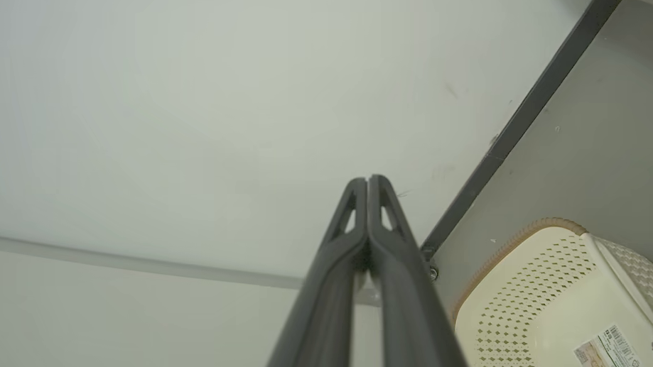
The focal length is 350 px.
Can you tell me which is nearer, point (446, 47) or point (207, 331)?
point (446, 47)

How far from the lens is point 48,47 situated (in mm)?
520

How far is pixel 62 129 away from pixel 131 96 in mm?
147

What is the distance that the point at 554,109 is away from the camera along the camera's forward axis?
579 millimetres

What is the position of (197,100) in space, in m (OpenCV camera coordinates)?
(-0.208, -0.135, 0.583)

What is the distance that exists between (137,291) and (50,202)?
0.831 feet

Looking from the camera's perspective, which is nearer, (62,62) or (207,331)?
(62,62)

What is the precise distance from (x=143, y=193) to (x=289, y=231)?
0.301m

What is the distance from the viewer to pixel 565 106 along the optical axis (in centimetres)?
55.7

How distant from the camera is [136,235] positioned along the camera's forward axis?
0.789 m

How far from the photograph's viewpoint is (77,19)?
0.497 metres

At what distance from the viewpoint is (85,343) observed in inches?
27.72

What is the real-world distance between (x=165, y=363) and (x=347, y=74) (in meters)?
0.669

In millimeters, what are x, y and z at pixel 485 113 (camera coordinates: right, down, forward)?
(285, -126, 611)

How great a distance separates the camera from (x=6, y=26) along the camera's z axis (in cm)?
49.7

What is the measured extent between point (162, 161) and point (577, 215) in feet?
2.313

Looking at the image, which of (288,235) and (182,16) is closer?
(182,16)

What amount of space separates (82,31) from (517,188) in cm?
74.0

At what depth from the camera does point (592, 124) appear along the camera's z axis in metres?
0.501

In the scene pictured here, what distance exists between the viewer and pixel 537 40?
53.0 centimetres

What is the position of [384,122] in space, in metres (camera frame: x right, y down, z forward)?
(0.103, -0.110, 0.615)
